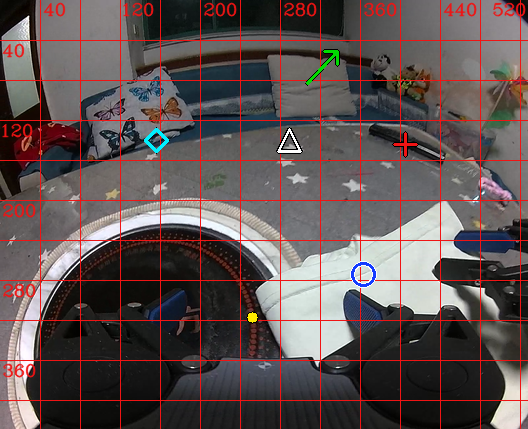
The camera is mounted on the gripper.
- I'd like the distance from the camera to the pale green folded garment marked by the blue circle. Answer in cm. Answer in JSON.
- {"value_cm": 16.6}
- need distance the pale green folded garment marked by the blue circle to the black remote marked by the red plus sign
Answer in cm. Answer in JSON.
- {"value_cm": 36.2}
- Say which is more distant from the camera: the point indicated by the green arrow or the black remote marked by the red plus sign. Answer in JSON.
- {"value": "point indicated by the green arrow"}
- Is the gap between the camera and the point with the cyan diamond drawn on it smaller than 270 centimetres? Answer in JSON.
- {"value": true}
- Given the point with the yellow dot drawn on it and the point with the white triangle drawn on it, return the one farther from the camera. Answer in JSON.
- {"value": "point with the white triangle drawn on it"}
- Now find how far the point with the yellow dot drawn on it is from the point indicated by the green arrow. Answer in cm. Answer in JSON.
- {"value_cm": 279.7}
